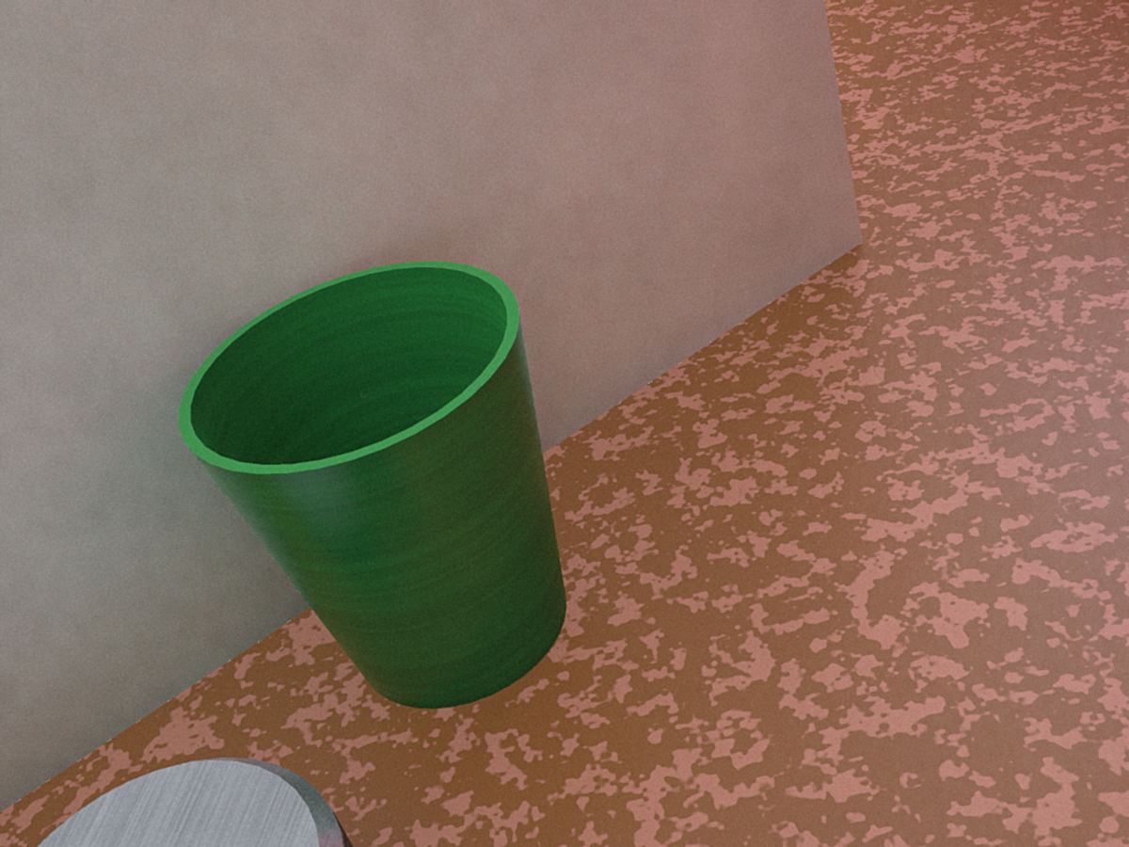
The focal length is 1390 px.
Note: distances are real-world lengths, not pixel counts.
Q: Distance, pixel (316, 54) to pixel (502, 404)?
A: 10.5 centimeters
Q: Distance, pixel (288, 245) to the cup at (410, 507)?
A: 9.2 centimeters
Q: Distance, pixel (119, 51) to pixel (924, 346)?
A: 25.0 centimeters
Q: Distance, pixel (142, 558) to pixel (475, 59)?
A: 16.1 centimeters
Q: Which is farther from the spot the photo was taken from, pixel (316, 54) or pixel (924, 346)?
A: pixel (924, 346)
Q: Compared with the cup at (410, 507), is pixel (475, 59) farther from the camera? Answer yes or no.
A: yes
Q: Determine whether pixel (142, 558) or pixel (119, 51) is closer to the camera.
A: pixel (119, 51)
